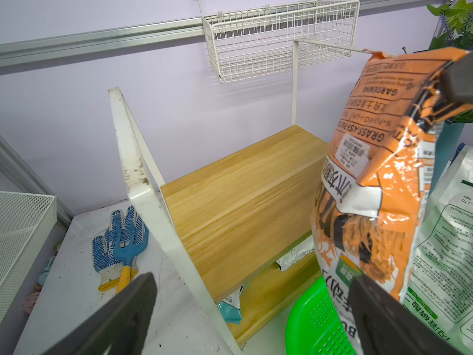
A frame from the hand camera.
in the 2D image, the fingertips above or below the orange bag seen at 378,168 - Below
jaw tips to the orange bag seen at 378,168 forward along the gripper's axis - 4cm
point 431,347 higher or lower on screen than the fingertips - Lower
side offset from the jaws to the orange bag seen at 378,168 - Right by 7cm
